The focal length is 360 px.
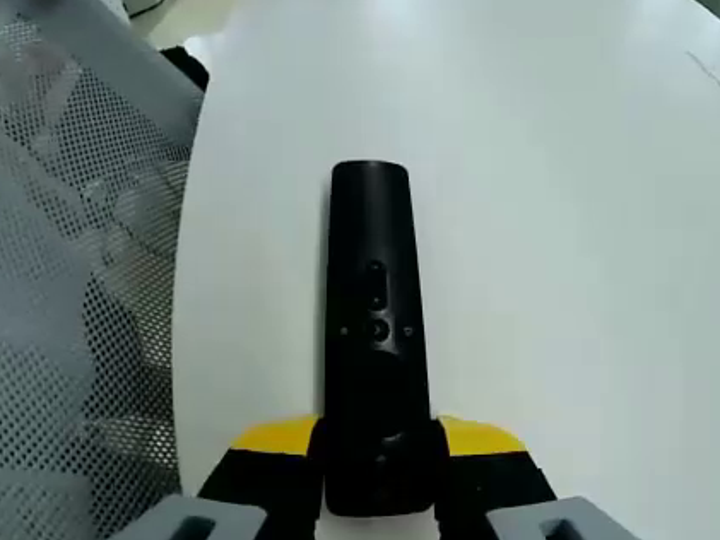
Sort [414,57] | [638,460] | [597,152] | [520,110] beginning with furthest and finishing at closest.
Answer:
[414,57]
[520,110]
[597,152]
[638,460]

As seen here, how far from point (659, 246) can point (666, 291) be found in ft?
0.090

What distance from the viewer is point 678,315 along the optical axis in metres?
0.130

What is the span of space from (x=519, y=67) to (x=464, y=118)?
90 mm

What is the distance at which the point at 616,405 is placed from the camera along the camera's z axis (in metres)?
0.118

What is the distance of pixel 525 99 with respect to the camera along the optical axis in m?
0.209

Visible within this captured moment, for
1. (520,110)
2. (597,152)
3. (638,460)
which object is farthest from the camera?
(520,110)

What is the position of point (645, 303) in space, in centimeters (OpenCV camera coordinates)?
(14.0, 1.8, 13.6)

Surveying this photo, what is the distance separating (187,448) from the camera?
13.0 cm

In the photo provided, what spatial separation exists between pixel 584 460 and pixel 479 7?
398mm

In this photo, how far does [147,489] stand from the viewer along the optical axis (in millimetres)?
129

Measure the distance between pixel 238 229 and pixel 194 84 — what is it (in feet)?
0.553

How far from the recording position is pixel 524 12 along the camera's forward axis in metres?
0.282

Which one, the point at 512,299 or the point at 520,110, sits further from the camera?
the point at 520,110

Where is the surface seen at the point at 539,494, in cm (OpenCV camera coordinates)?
(4.0, 5.2, 6.3)

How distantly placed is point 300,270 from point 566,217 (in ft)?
0.449

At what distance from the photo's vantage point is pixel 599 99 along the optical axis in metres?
0.206

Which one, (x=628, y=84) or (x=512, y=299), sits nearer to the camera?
(x=512, y=299)

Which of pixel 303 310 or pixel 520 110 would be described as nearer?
pixel 303 310

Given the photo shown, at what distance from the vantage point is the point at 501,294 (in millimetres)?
149

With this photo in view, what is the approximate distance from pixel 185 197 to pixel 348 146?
0.102 m

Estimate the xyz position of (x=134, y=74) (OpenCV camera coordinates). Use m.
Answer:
(-0.166, -0.139, 0.195)

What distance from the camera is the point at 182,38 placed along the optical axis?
2.224 metres
